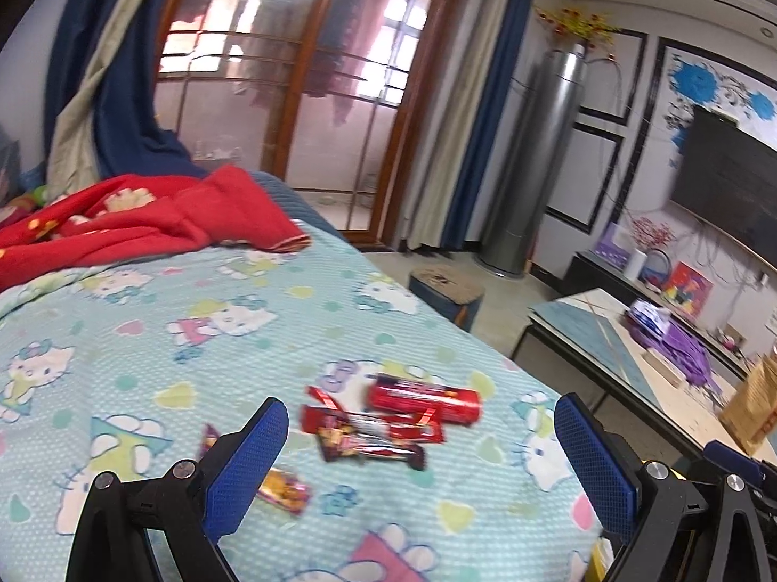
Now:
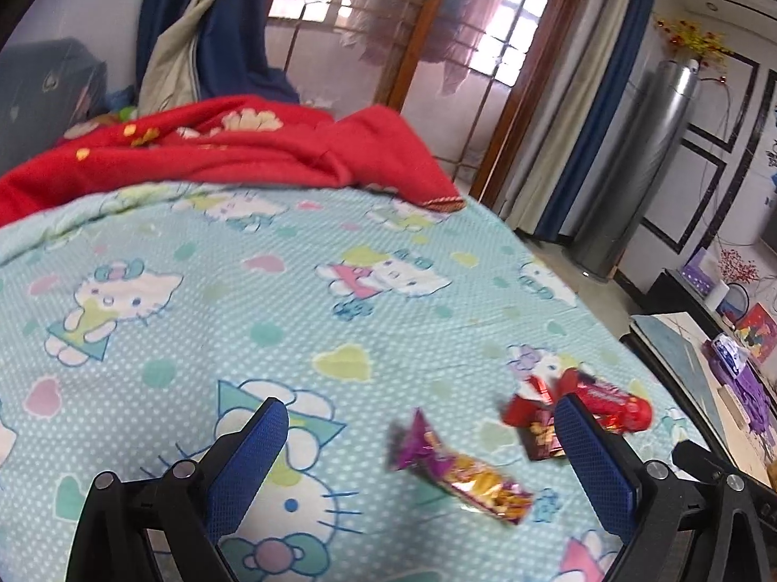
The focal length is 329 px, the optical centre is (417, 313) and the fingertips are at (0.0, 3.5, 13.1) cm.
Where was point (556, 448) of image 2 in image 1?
[348, 448]
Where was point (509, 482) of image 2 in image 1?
[292, 479]
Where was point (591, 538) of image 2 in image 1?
[390, 531]
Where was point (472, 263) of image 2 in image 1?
[307, 294]
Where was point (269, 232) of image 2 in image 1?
[137, 301]
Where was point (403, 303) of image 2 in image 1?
[230, 342]
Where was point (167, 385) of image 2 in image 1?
[67, 426]
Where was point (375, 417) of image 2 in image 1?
[193, 434]
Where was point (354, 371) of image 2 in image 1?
[182, 402]
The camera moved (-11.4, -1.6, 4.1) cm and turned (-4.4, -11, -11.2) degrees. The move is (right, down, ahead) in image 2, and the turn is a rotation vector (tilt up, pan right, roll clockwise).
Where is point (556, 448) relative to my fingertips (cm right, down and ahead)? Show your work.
In image 1: (348, 448)
Lens distortion: too large to triangulate
Estimated depth: about 18.8 cm
Right of the camera: about 9.1 cm
Down from the camera: about 8.8 cm
From the fingertips = (right, down, depth) - fingertips = (9.1, 8.8, 18.8) - (0.0, 3.5, 13.1) = (9.1, 5.3, 5.7) cm
Between the fingers? no
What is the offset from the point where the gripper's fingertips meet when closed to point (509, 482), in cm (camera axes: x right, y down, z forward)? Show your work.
In image 1: (292, 479)
Lens distortion: too large to triangulate
Estimated depth: about 16.1 cm
Right of the camera: about 5.1 cm
Down from the camera: about 9.4 cm
From the fingertips = (right, down, depth) - fingertips = (5.1, 9.4, 16.1) - (0.0, 3.5, 13.1) = (5.1, 5.9, 3.0) cm
Between the fingers? no
